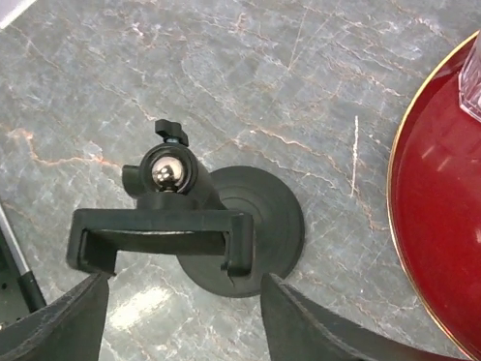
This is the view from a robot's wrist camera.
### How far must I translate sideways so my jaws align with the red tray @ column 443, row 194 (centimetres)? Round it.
19 centimetres right

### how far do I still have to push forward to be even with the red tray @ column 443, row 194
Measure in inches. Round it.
5 inches

